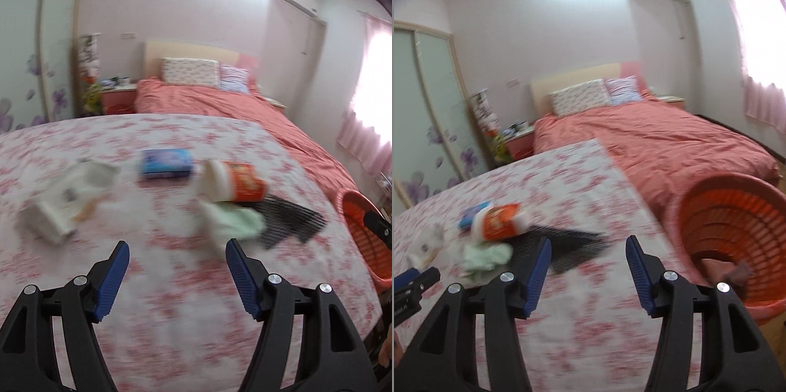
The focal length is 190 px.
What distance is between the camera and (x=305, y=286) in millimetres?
170

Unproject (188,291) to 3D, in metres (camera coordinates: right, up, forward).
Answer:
(-0.005, -0.087, 0.154)

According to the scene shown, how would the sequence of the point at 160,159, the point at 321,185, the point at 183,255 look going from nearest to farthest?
the point at 183,255 → the point at 160,159 → the point at 321,185

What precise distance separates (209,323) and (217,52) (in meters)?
2.560

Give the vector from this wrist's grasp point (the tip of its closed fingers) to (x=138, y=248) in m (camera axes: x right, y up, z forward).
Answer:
(-0.045, -0.017, 0.047)

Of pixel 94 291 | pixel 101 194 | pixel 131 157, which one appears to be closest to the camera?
pixel 94 291

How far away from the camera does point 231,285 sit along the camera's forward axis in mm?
165

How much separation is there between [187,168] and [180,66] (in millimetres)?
2065

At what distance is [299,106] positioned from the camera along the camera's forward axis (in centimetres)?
266.7

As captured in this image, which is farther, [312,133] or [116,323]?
[312,133]

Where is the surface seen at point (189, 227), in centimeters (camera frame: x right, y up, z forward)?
(-0.7, -3.6, 20.7)

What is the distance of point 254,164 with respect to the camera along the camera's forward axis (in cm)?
33.1

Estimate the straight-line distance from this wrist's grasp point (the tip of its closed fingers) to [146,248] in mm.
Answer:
64

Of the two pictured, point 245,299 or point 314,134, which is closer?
point 245,299

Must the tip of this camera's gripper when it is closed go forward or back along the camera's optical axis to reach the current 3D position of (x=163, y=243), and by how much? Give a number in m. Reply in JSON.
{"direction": "forward", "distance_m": 0.056}

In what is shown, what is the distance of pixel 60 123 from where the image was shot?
14.20 inches

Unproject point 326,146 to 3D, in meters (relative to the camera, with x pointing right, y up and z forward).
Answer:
(2.050, 0.749, 2.302)

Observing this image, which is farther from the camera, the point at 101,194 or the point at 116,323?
the point at 101,194

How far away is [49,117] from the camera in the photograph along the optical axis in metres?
1.203

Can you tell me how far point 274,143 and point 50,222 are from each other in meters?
0.470

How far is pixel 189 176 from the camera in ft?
0.890

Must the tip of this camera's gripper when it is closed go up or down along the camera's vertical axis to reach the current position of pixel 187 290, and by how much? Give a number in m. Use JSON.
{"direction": "down", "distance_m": 0.051}

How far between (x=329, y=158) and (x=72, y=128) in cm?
150.3

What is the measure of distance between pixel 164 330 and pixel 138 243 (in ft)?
0.300

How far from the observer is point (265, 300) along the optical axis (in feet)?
0.220

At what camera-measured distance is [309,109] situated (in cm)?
246.7

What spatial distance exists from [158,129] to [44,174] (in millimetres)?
247
